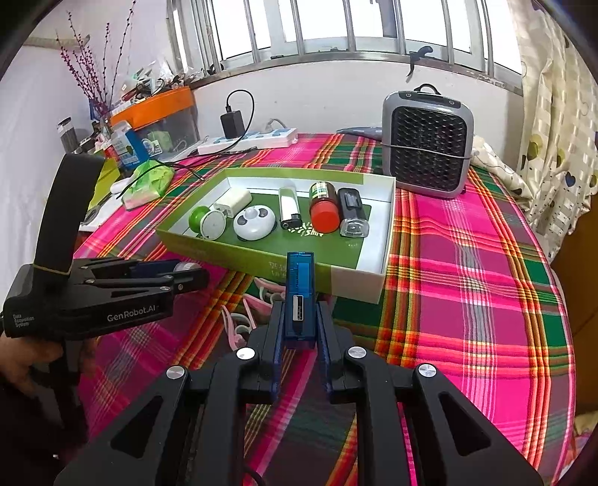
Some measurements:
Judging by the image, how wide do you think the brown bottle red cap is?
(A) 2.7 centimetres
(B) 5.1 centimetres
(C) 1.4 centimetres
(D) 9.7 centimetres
(A) 2.7 centimetres
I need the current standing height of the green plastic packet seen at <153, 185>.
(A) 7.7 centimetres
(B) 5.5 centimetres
(B) 5.5 centimetres
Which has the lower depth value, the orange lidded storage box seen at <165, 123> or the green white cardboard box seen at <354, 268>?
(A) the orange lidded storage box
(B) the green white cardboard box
(B) the green white cardboard box
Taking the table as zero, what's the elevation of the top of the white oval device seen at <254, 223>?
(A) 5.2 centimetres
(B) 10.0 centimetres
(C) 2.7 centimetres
(C) 2.7 centimetres
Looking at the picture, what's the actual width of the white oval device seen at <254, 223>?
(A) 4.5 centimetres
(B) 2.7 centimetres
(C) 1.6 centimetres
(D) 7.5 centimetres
(A) 4.5 centimetres
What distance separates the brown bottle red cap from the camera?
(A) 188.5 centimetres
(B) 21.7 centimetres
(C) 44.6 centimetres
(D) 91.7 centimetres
(B) 21.7 centimetres
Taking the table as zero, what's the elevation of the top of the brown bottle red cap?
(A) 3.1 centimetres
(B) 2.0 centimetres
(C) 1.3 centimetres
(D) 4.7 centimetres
(A) 3.1 centimetres
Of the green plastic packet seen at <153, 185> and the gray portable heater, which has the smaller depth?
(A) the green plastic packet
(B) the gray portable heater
(B) the gray portable heater
